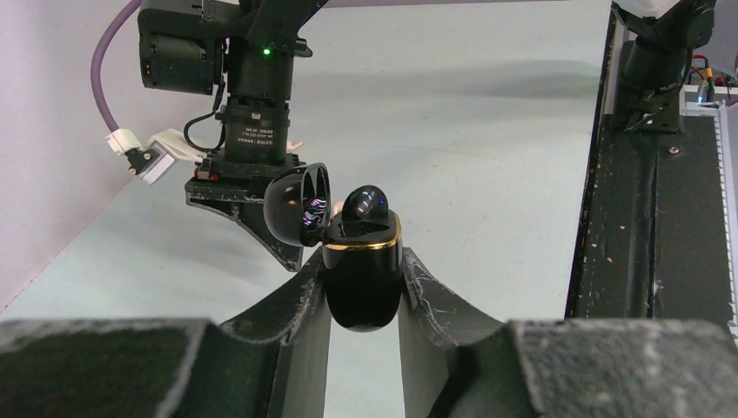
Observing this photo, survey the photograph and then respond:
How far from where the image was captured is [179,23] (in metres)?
0.290

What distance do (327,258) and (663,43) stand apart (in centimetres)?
53.5

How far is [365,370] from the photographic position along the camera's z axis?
113 mm

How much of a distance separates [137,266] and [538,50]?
27.95 inches

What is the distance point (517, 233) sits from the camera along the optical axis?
425mm

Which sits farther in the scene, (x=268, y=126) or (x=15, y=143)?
(x=15, y=143)

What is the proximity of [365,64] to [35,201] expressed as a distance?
0.585m

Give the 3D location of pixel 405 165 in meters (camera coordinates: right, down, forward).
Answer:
(0.047, -0.062, 0.530)

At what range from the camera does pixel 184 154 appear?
1.082 feet

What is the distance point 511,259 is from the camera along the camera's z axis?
0.408m

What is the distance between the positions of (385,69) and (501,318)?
0.497 meters

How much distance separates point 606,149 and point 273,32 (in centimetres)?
41.4

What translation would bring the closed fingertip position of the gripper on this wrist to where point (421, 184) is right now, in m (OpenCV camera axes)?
(0.068, -0.053, 0.352)

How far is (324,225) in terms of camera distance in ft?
0.380

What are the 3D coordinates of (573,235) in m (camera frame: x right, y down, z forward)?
(0.221, 0.029, 0.408)

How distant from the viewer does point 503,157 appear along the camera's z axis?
0.500m

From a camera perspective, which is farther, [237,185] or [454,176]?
[454,176]

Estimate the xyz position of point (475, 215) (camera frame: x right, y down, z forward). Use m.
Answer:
(0.126, 0.007, 0.453)

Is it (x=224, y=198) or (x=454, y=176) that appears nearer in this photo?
(x=224, y=198)

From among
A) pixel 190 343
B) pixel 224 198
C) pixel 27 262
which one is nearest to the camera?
pixel 190 343

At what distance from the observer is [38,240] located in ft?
1.887

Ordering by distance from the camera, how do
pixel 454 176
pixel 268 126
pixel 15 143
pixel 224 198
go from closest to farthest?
1. pixel 224 198
2. pixel 268 126
3. pixel 454 176
4. pixel 15 143

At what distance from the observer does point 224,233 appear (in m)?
0.527

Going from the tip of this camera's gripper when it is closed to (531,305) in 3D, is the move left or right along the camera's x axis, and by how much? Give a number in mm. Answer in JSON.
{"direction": "right", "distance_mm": 161}

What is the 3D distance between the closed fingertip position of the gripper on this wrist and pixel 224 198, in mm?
203

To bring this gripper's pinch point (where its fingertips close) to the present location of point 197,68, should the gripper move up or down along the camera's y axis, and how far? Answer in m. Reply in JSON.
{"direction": "up", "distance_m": 0.134}

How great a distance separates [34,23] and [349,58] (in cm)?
48.6
